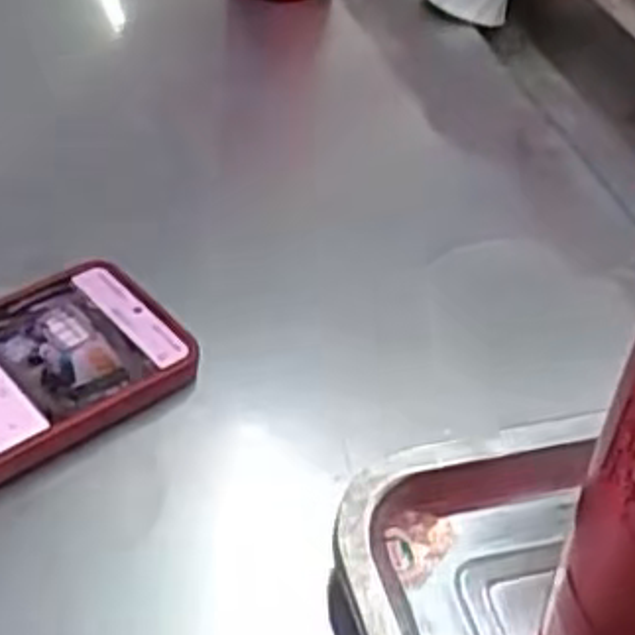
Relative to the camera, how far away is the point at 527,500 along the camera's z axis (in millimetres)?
430

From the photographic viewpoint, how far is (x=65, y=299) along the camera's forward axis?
1.608 feet

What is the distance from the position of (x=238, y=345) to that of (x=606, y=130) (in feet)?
1.873

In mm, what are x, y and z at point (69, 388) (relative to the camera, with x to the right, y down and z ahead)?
(-100, 29, 451)

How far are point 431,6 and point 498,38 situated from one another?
2.26 inches

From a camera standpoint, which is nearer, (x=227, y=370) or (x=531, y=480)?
(x=531, y=480)

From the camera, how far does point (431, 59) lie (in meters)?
0.771

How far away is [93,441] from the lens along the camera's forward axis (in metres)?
0.447

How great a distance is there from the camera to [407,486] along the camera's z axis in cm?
42.1

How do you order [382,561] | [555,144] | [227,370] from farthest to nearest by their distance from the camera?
1. [227,370]
2. [555,144]
3. [382,561]

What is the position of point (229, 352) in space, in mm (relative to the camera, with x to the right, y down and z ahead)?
(-93, 37, 1181)

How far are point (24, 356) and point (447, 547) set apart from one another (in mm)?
185

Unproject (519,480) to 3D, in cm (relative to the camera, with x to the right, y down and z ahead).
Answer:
(7.3, 5.9, 42.5)

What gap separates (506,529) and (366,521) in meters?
0.057

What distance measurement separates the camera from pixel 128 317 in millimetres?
485

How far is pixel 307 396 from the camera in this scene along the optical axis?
1.175m

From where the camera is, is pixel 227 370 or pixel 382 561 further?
pixel 227 370

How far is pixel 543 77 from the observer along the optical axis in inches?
31.12

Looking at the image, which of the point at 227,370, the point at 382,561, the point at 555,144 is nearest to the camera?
the point at 382,561

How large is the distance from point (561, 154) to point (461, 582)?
30.8cm

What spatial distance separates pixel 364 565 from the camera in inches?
15.34
